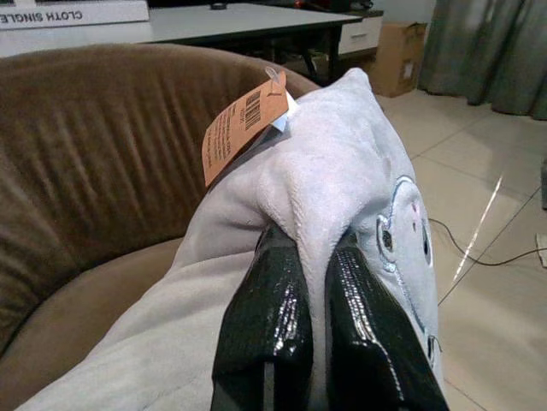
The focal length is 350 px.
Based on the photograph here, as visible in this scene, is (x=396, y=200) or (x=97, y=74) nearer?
(x=396, y=200)

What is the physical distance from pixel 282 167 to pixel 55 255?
2.192 feet

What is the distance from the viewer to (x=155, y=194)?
706 millimetres

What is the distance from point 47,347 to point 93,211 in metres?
0.238

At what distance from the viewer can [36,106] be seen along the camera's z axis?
599 mm

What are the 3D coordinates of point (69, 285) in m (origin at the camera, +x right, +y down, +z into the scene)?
(-0.388, 0.152, 0.660)

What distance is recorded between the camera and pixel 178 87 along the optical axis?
2.293 ft

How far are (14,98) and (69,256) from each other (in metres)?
0.287

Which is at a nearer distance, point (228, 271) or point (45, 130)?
point (228, 271)

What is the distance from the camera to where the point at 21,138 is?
582 millimetres

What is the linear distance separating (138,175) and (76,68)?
22.0 cm

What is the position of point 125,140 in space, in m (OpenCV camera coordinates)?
(-0.285, -0.121, 0.664)

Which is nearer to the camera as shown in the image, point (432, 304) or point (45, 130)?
point (432, 304)

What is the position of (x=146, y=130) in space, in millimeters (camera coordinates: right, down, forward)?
(-249, -143, 678)

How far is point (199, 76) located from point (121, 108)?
16.4 cm

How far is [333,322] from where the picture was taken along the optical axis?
6.3 centimetres

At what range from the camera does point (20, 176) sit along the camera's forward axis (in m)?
0.578

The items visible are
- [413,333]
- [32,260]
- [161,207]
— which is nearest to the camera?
[413,333]

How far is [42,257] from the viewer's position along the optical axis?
60.9cm

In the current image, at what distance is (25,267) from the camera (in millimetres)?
585

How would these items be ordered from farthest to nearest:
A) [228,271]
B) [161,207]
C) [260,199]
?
[161,207] > [228,271] > [260,199]

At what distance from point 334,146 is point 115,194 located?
25.11 inches

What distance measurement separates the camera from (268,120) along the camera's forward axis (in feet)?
0.455
